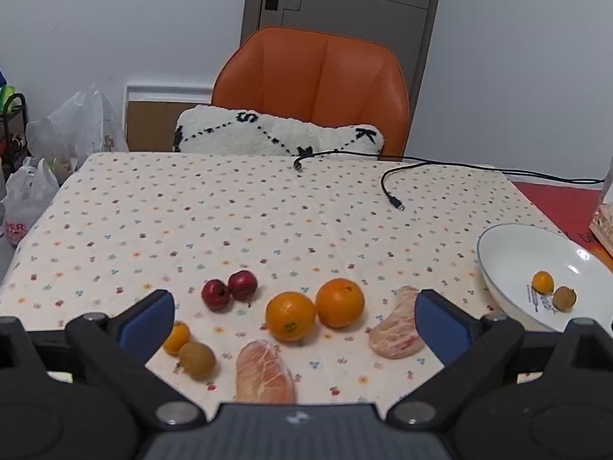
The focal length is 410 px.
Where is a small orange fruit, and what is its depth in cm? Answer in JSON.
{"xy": [338, 297], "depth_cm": 31.9}
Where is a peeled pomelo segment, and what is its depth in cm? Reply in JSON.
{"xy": [263, 376], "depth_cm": 25.5}
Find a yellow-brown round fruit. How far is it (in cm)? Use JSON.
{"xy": [196, 359], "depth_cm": 25.6}
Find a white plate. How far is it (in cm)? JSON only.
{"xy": [511, 251], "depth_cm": 43.3}
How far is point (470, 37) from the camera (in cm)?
146.9
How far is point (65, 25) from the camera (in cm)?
142.9
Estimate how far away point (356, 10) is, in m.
1.655
